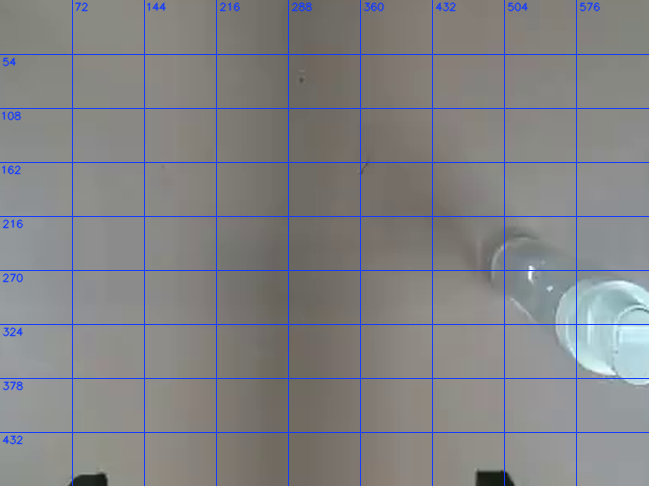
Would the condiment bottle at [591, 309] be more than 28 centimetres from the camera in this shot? yes
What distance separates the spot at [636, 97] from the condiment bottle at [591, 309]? approximately 28.5 centimetres
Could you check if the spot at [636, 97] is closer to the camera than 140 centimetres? yes
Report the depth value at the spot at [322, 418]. approximately 63.0 centimetres
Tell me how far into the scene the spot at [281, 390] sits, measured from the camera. approximately 62.8 centimetres
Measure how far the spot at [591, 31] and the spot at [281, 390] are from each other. approximately 44.6 centimetres
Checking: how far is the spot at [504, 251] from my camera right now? approximately 57.7 centimetres
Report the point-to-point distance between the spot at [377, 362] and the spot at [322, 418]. approximately 8.0 centimetres
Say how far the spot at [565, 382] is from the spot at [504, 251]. approximately 15.1 centimetres
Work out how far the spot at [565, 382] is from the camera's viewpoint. approximately 61.2 centimetres
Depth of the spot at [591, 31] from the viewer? approximately 56.8 centimetres
